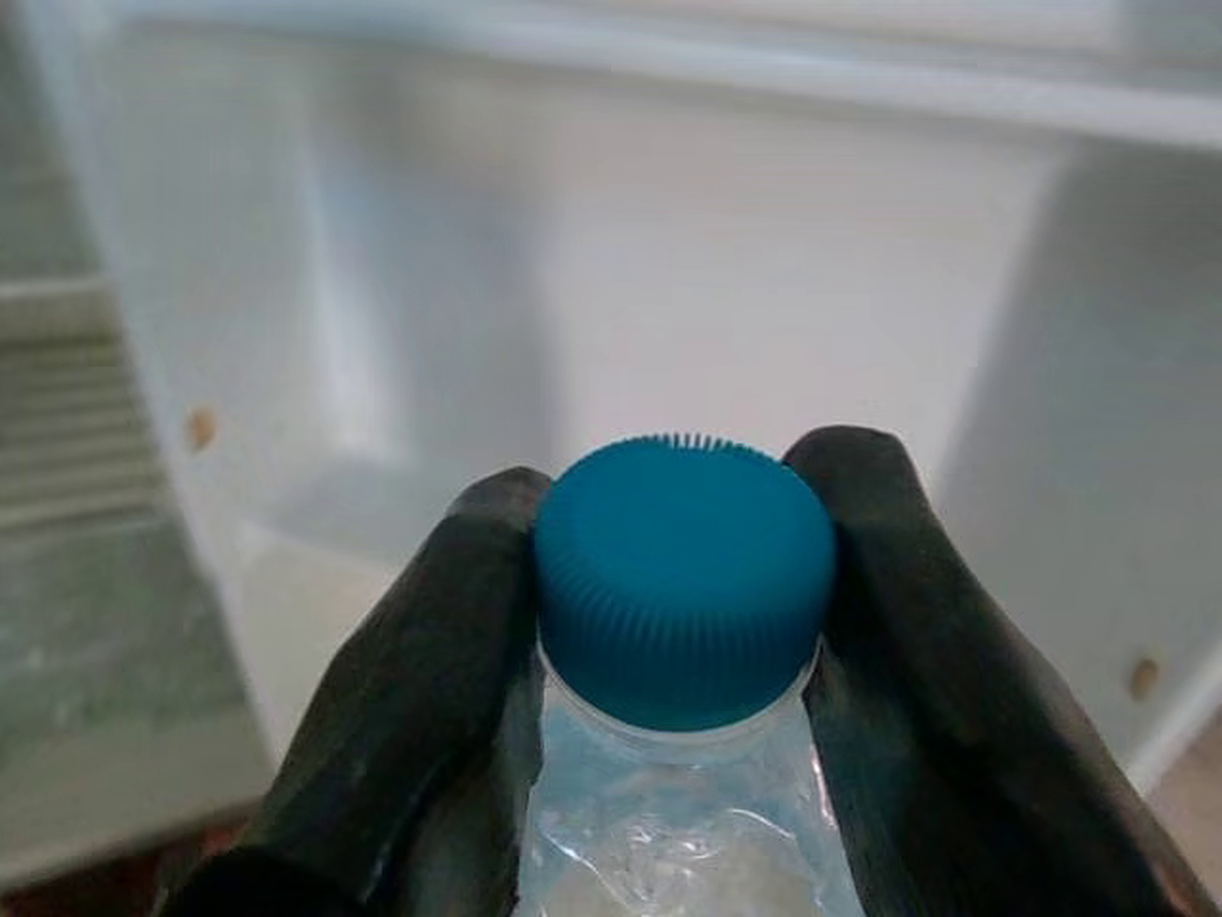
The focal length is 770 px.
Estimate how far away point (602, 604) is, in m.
0.070
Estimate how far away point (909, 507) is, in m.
0.074
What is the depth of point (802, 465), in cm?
8.4
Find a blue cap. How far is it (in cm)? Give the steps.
Position in the image: (684, 553)
Edge pixels: (684, 436), (684, 730)
Span in pixels = 730 − 436 = 294 px
Physical span ≈ 3.0 cm
Distance = focal length × physical span ÷ span in pixels = 770 × 3.0 ÷ 294 = 7.9 cm
